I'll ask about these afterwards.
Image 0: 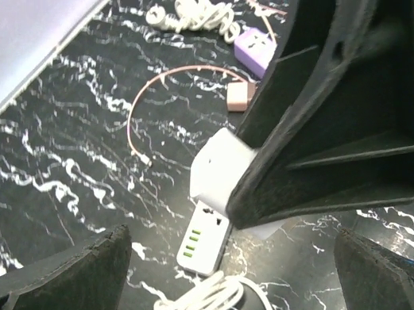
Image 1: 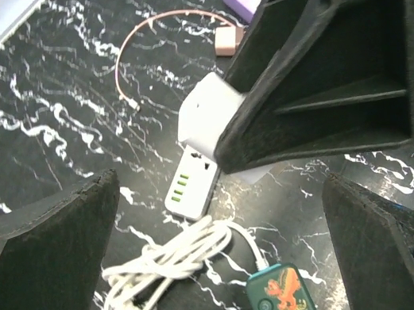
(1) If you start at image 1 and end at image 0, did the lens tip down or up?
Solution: up
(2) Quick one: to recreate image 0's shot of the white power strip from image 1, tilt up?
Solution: yes
